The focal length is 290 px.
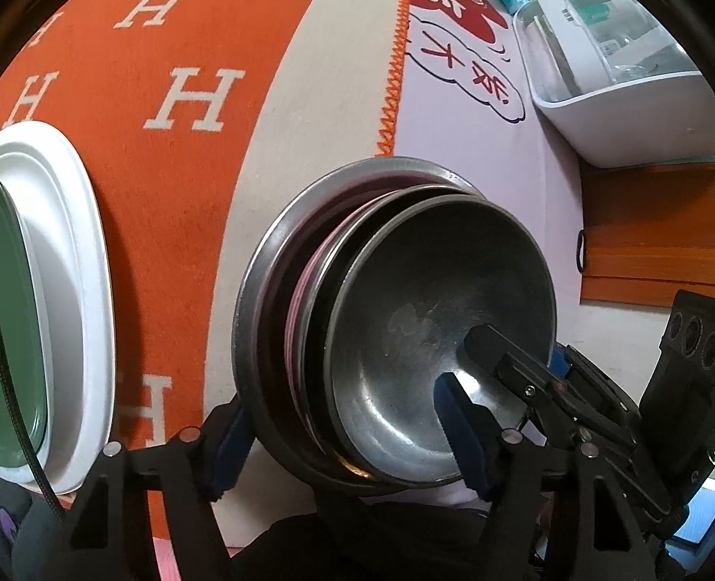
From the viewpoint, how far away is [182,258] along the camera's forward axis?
0.11m

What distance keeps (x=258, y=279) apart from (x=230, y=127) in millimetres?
92

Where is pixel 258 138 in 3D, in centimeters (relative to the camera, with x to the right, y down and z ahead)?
(-4.8, -7.5, 12.3)

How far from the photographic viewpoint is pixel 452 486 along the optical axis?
0.19m

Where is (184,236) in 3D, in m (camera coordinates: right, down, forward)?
(-0.076, -0.025, 0.111)

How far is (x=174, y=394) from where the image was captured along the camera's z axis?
0.11 metres

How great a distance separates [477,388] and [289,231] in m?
0.10

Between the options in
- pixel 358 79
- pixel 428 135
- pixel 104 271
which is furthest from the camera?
pixel 428 135

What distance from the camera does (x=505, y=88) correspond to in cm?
21.0

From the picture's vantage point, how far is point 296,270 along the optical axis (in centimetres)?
8.5

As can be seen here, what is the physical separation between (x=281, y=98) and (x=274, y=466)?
0.642 ft

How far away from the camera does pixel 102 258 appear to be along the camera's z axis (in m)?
0.09

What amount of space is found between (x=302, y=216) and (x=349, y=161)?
7.6 centimetres

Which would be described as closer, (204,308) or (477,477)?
(477,477)

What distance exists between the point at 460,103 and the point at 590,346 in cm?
29.8

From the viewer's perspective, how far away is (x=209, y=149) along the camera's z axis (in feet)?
0.37

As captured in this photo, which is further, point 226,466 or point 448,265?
point 448,265

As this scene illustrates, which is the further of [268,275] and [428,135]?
[428,135]

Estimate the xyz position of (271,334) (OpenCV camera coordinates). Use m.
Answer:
(-0.026, 0.013, 0.083)

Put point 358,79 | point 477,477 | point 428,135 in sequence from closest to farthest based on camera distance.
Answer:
1. point 477,477
2. point 358,79
3. point 428,135

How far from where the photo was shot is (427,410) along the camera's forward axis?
0.359 ft

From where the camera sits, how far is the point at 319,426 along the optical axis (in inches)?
3.04

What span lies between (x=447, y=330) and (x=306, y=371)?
0.07 m
